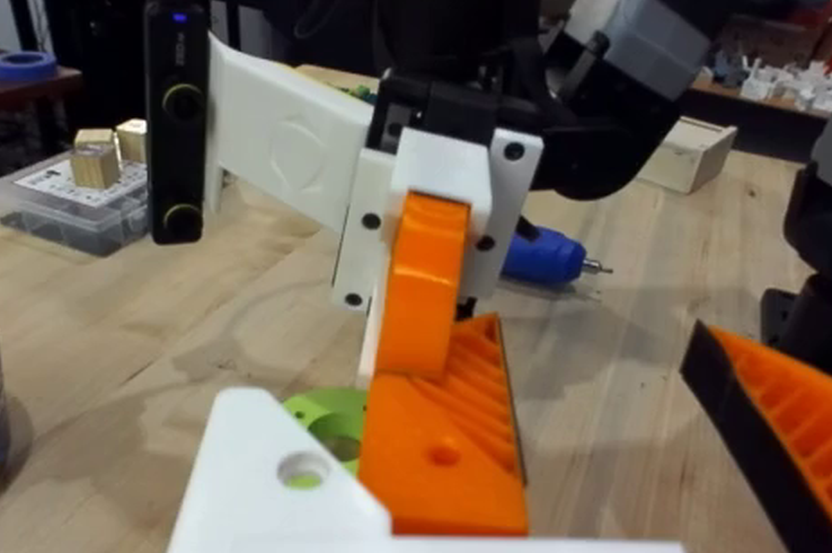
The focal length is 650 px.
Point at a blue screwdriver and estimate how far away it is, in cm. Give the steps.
Position in the image: (547, 259)
Endpoints: (552, 285), (564, 236)
Apparent size = √((564 - 552)² + (285 - 236)²) = 50 px
Physical size ≈ 4.1 cm
Depth = focal length × physical size / apparent size = 650 × 4.1 / 50 = 53.3 cm
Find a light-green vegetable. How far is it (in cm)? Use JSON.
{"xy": [329, 421], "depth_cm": 36.6}
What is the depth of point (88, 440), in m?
0.375
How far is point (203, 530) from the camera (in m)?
0.073
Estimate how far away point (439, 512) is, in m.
0.080
